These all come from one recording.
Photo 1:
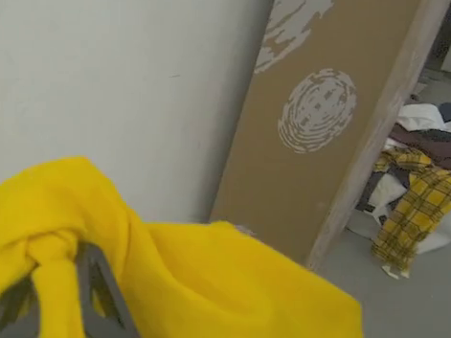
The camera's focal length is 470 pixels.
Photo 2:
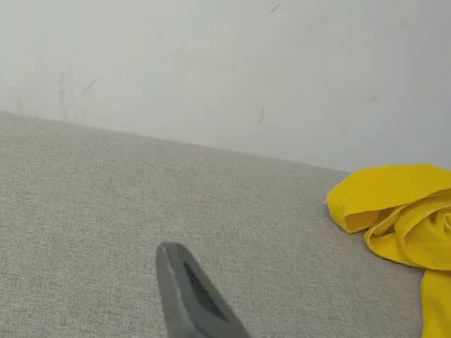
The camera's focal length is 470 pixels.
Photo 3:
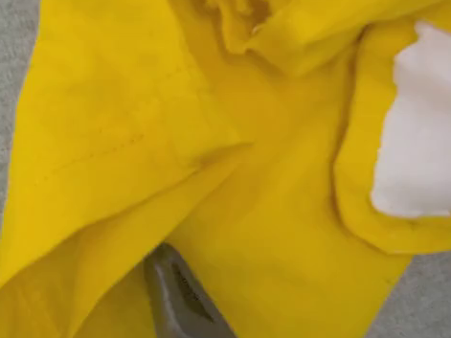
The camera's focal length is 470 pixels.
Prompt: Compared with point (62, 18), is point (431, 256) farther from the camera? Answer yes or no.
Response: yes

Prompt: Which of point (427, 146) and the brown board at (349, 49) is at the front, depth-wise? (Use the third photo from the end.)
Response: Checking point (427, 146) against the brown board at (349, 49), the one with less depth is the brown board at (349, 49).

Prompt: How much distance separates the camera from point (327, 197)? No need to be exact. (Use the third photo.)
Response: Point (327, 197) has a depth from the camera of 114 millimetres.

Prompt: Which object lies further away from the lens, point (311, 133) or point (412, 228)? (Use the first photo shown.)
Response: Of the two, point (311, 133) and point (412, 228), the farther is point (412, 228).

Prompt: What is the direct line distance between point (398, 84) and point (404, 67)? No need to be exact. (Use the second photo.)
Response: Measured point to point, point (398, 84) and point (404, 67) are 21 millimetres apart.

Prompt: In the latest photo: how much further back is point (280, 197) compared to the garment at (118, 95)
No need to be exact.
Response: Point (280, 197) is more remote from the camera than the garment at (118, 95) by 21 millimetres.

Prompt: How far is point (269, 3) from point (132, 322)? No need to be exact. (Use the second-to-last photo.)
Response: Point (132, 322) lies at a distance from point (269, 3) of about 447 millimetres.

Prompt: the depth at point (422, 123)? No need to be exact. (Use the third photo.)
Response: The camera sees point (422, 123) at a depth of 116 millimetres.

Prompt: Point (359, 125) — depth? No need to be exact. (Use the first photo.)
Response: The camera is separated from point (359, 125) by 886 millimetres.

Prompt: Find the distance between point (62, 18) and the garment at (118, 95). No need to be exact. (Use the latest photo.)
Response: The Euclidean distance from point (62, 18) to the garment at (118, 95) measures 20 millimetres.

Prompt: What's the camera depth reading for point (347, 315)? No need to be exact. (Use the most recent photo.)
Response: Relative to the camera, point (347, 315) sits at a depth of 112 millimetres.

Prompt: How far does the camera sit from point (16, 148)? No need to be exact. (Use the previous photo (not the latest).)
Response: The estimated depth of point (16, 148) from the camera is 374 millimetres.

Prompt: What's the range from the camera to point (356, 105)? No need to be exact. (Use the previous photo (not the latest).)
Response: The distance between the camera and point (356, 105) comes out to 660 millimetres.

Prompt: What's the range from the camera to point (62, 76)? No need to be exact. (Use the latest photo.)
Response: The depth of point (62, 76) is 88 millimetres.

